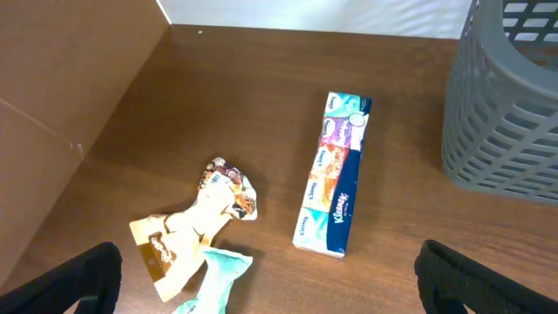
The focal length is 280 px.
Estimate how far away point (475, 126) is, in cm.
30.7
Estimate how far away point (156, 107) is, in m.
0.643
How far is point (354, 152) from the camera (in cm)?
43.7
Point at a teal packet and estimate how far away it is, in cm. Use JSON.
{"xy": [229, 264], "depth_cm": 42.8}
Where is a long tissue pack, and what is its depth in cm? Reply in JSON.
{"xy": [323, 230], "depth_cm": 39.5}
